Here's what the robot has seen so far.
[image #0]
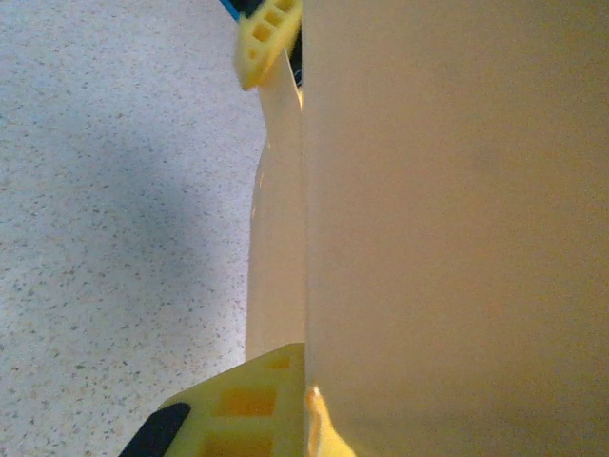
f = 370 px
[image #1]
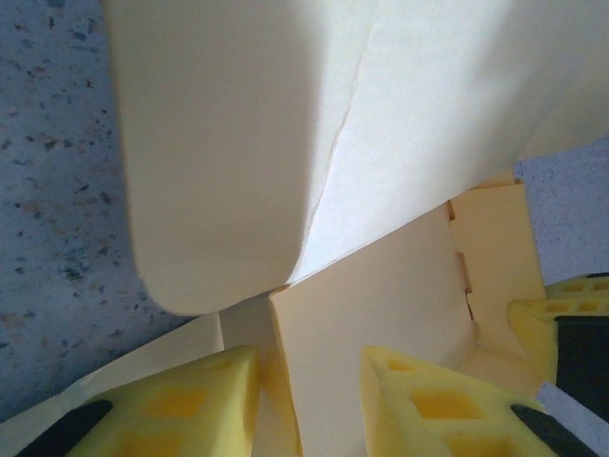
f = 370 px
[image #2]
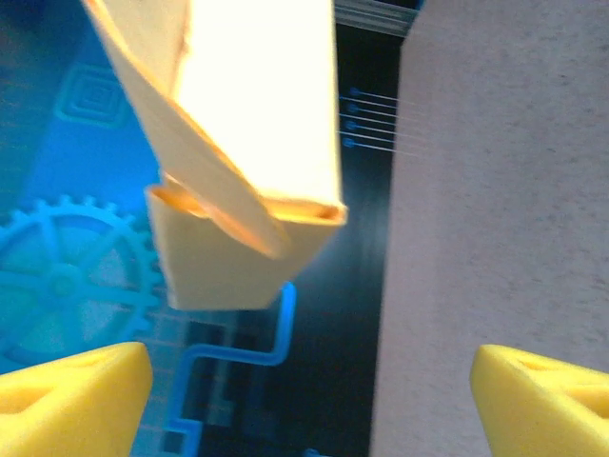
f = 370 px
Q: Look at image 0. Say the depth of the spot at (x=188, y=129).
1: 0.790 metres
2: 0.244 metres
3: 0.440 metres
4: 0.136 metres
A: 3
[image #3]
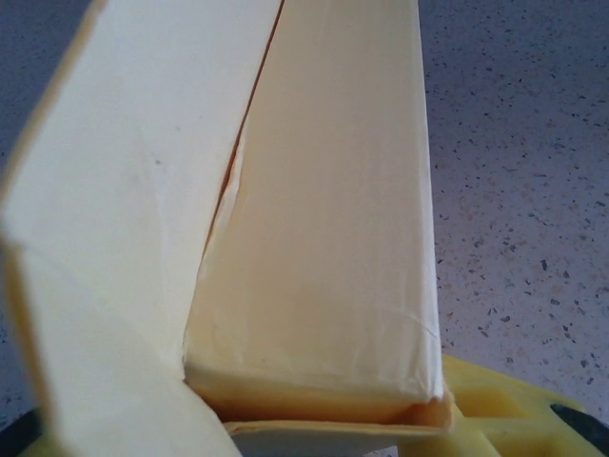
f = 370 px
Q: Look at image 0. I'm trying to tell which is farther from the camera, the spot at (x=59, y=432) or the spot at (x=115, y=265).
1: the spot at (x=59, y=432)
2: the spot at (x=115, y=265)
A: 2
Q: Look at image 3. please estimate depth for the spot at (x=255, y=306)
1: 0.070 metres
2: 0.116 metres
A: 1
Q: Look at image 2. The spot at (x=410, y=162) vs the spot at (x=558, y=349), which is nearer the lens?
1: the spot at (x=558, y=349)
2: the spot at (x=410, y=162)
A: 1
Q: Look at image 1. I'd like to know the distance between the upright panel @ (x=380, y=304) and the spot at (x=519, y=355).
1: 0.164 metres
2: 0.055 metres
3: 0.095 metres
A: 3
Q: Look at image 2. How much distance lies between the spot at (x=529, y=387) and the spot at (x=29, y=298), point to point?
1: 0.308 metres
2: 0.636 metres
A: 2
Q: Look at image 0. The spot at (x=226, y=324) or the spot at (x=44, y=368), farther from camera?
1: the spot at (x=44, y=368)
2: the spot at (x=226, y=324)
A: 2
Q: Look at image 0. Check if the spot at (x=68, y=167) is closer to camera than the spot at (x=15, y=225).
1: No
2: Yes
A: 1
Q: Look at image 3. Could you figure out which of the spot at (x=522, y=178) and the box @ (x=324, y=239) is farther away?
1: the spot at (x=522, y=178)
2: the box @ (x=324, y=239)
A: 1
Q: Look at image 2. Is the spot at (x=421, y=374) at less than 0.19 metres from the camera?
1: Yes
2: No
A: 2
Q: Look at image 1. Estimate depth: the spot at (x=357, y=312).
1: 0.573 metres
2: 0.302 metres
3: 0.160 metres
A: 3
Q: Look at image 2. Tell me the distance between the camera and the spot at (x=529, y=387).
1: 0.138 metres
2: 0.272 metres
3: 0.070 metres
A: 3
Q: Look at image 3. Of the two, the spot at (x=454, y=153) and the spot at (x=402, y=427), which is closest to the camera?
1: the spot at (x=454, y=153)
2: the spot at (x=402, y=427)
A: 2
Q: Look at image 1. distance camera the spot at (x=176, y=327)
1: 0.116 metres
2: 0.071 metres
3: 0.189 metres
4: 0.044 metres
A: 1
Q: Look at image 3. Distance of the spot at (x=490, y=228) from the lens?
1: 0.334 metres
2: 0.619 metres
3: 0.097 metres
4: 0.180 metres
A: 4
